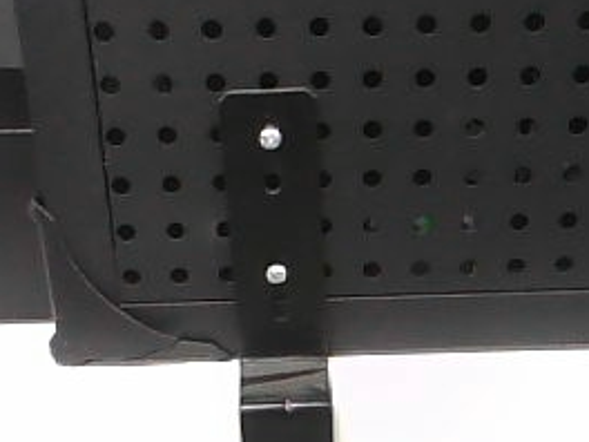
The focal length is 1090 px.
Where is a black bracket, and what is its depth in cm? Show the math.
Location: (266, 126)
Edge pixels: (240, 319), (325, 314)
Size in the image = sqrt((325 - 240)^2 + (319 - 314)^2) = 85 px
Physical size ≈ 2.8 cm
Distance from the camera = focal length * physical size / size in the image = 1090 * 2.8 / 85 = 35.9 cm
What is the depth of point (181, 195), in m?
0.35
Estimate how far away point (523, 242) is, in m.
0.36
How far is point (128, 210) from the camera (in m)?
0.35
